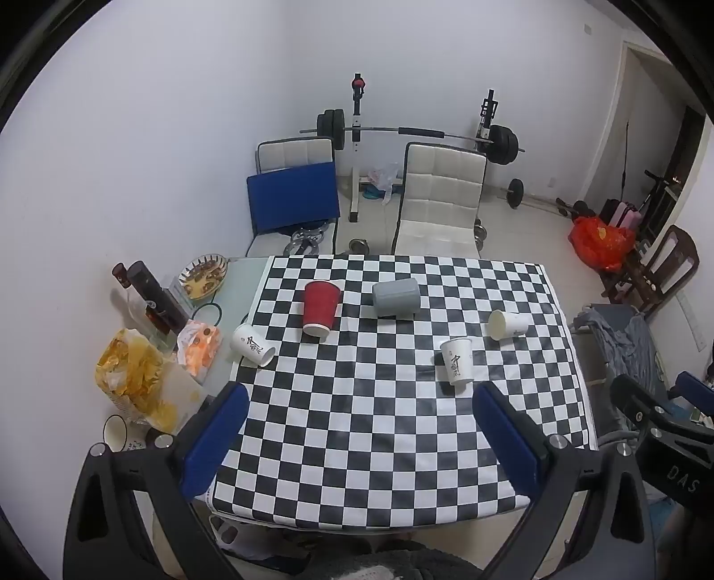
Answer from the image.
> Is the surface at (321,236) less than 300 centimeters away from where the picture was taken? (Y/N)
Y
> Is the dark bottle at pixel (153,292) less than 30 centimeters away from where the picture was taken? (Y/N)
N
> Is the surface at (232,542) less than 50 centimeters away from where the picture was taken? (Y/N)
N
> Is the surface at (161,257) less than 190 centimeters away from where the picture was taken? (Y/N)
Y
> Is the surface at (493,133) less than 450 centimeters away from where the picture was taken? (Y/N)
Y
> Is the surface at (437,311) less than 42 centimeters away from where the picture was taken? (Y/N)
N
